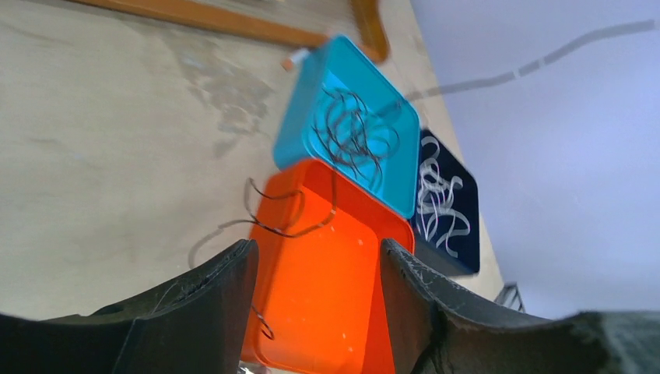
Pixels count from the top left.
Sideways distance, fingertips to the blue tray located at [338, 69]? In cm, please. right 1.2
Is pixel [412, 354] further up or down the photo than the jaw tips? down
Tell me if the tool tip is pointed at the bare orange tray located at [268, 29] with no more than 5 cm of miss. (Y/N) N
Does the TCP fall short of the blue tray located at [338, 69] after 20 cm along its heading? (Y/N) Y
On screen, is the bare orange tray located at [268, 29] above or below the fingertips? above
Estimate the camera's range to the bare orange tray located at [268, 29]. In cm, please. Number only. 37.1
